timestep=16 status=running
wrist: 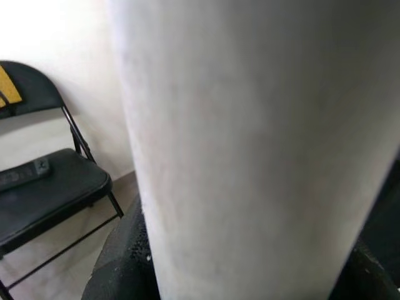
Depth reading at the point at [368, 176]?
Roughly 0.062 m.
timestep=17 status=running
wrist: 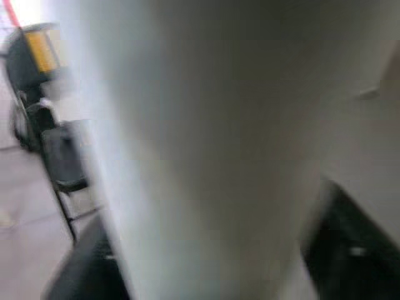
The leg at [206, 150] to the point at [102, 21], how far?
Roughly 0.041 m.
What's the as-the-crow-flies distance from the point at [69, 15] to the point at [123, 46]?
Roughly 0.016 m.
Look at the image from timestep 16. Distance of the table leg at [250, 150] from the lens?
Roughly 0.058 m.
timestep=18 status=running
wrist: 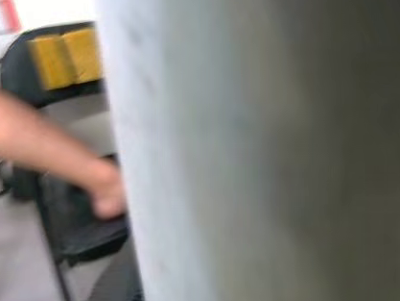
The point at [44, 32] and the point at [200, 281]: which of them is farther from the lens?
The point at [44, 32].
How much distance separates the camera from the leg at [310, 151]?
Roughly 0.050 m.
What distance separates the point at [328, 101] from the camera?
Roughly 0.049 m.
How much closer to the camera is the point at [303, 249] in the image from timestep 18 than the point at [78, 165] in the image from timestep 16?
0.824 m.
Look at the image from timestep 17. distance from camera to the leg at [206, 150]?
Roughly 0.066 m.
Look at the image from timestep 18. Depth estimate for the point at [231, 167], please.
Roughly 0.053 m.
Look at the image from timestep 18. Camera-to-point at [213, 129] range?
Roughly 0.053 m.
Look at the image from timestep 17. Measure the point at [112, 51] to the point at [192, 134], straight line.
Roughly 0.029 m.
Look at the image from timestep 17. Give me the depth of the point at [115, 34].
Roughly 0.062 m.
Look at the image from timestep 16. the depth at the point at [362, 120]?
Roughly 0.058 m.
